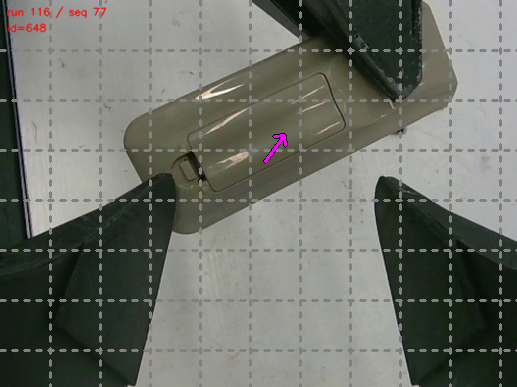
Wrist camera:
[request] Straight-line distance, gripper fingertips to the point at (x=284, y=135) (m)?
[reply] 0.02 m
